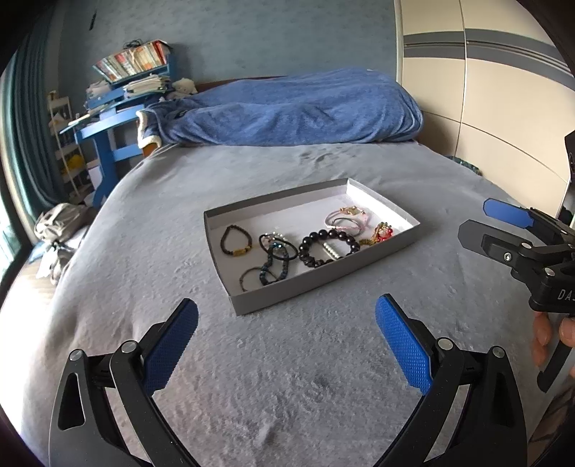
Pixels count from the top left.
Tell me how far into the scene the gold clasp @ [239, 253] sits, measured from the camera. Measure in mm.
301 mm.
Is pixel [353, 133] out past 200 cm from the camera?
No.
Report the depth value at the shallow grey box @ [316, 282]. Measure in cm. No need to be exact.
25 cm.
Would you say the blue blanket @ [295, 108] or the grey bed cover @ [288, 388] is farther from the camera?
The blue blanket.
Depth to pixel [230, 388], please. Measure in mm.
159 mm.
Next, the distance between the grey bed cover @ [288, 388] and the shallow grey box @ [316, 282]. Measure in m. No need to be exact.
0.12 m.
